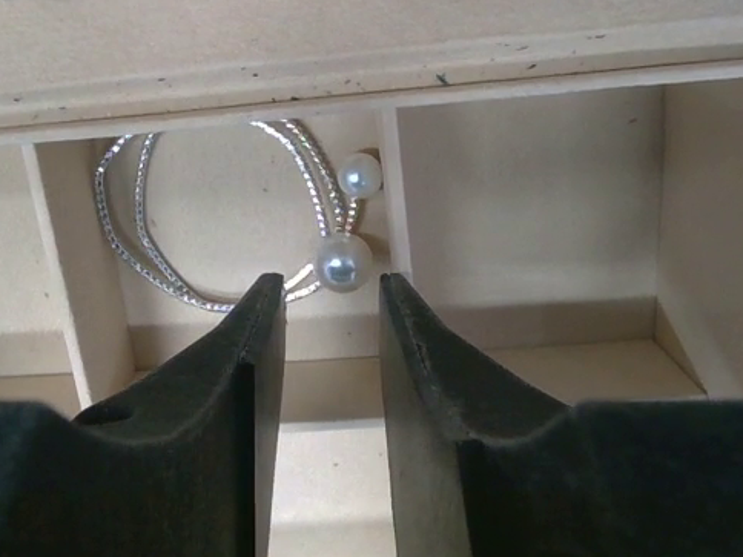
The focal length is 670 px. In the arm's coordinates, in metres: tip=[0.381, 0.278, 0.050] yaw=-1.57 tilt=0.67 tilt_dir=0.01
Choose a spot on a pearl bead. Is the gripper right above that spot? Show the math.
Pearl bead: pixel (343, 261)
Where the gripper would land: (334, 253)
Error right in the image ≈ 0.002 m
Error up in the image ≈ -0.003 m
Image right, in the arm's axes = (cos(yaw), sin(yaw)) = (cos(-1.57), sin(-1.57)) = (0.001, -1.000)
Image up, in the arm's axes = (-sin(yaw), cos(yaw)) = (1.000, 0.001)
Move = error right × image right + error up × image up = 0.002 × (0.001, -1.000) + (-0.003) × (1.000, 0.001) = (-0.003, -0.002) m
New position = tip + move = (0.381, 0.278) + (-0.003, -0.002) = (0.378, 0.276) m
Length of the move = √((-0.003)² + (-0.002)²) = 0.004 m
Lined up (within 0.02 m)? 0.004 < 0.02, so yes
